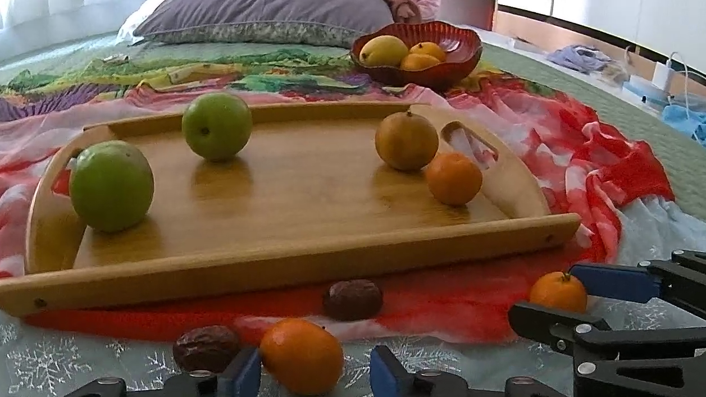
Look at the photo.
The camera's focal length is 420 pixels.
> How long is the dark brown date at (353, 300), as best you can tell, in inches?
Approximately 1.2 inches.
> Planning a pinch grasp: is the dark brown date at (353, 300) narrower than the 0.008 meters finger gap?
No.
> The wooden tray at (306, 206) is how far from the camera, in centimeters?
Approximately 28.5 centimeters.
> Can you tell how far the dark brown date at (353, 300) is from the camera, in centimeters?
Approximately 20.5 centimeters.
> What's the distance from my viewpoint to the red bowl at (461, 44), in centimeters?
Approximately 61.6 centimeters.
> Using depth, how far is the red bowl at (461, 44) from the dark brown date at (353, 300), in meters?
Approximately 0.599 meters.
